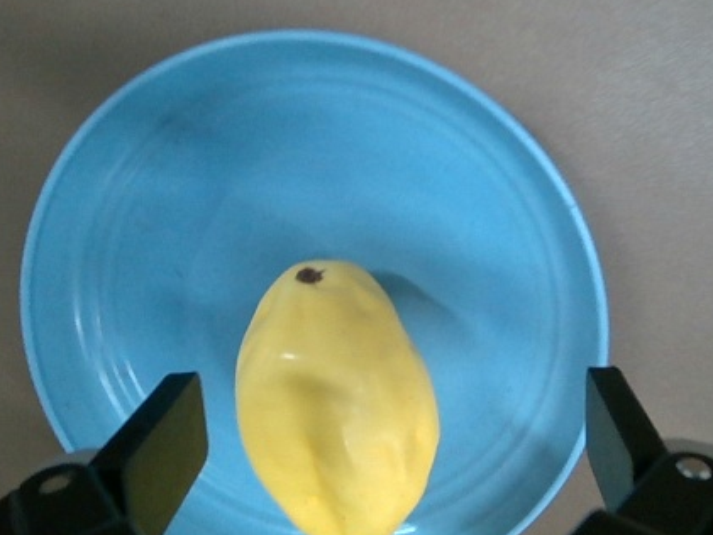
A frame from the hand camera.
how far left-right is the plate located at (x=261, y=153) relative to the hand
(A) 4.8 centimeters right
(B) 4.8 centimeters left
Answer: (B)
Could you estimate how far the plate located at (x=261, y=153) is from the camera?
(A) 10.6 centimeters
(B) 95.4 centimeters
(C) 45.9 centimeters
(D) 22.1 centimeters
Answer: (D)
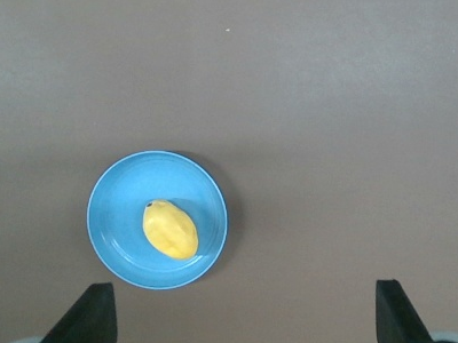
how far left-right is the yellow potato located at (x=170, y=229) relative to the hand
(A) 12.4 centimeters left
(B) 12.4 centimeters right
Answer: (A)
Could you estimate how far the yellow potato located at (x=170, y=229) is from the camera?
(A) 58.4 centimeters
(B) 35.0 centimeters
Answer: (A)
